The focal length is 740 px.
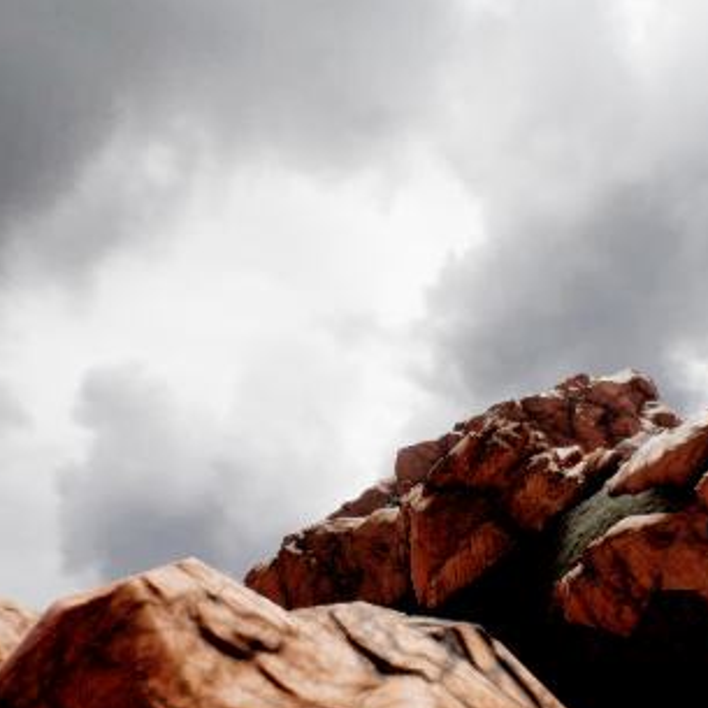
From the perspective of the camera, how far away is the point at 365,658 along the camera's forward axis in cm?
1091

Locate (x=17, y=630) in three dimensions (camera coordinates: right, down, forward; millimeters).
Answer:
(-35233, 29820, 77083)

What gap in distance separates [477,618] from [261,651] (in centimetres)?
3075

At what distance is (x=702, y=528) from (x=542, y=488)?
14666mm

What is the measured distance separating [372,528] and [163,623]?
5425 cm

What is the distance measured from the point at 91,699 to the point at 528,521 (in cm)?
3662

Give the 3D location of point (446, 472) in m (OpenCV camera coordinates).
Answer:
(6.06, 8.02, 46.65)

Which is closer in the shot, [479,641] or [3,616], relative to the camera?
[479,641]

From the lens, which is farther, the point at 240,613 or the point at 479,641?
the point at 479,641

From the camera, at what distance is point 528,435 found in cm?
4492

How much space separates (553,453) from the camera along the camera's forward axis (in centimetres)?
4415

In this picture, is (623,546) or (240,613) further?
(623,546)

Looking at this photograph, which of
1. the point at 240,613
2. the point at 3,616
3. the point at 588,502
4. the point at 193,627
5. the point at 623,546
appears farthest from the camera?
the point at 3,616

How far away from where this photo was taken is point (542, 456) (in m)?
42.1

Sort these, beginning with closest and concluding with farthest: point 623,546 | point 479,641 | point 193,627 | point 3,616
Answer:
point 193,627, point 479,641, point 623,546, point 3,616

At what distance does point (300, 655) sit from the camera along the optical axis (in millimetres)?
10067

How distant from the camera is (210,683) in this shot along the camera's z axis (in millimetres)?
8584

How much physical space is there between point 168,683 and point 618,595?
23387 mm

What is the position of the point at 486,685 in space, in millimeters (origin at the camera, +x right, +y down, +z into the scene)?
(2259, 5716, 11722)

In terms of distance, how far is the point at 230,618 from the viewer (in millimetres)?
9842

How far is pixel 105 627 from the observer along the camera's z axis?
852 cm

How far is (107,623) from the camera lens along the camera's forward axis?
8575mm

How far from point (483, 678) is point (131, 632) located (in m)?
6.49
